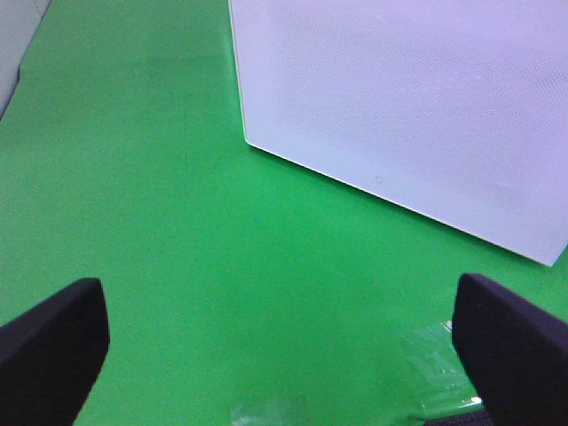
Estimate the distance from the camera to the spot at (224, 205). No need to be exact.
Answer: ~49 centimetres
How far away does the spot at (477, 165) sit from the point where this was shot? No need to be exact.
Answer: ~34 centimetres
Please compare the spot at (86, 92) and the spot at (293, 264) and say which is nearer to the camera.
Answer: The spot at (293, 264)
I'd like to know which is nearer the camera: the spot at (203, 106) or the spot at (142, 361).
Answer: The spot at (142, 361)
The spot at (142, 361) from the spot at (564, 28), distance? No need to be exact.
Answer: ~39 centimetres
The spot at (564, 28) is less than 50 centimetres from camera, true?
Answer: Yes
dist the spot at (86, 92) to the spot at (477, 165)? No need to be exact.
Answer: ~56 centimetres
